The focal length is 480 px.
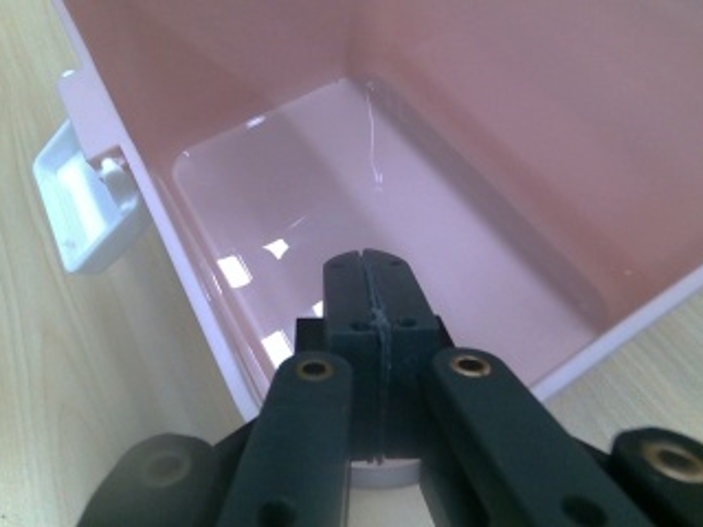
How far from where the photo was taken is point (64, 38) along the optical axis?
335 mm

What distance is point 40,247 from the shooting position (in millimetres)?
245

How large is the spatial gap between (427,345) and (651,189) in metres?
0.165

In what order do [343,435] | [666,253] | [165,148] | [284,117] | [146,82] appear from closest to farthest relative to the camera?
[343,435], [666,253], [146,82], [165,148], [284,117]

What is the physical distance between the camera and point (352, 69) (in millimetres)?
290

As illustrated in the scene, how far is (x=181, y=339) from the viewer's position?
0.219 meters

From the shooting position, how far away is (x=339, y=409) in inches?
2.47

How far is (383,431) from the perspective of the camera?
0.081 metres

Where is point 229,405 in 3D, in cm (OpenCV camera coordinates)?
(-5.3, 6.1, 20.4)

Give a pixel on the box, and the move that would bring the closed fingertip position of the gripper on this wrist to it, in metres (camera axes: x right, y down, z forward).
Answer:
[469,132], offset (0.061, -0.076, 0.148)

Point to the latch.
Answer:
(80, 207)

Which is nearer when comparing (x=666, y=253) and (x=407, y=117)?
(x=666, y=253)

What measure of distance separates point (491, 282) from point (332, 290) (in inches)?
5.91

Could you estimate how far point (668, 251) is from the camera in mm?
204

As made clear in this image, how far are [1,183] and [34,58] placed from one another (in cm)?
11.7

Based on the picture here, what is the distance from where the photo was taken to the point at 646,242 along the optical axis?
0.690 ft

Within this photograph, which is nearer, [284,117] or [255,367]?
[255,367]

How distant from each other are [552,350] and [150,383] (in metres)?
0.178

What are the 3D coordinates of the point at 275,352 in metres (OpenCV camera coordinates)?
(-0.034, 0.040, 0.213)
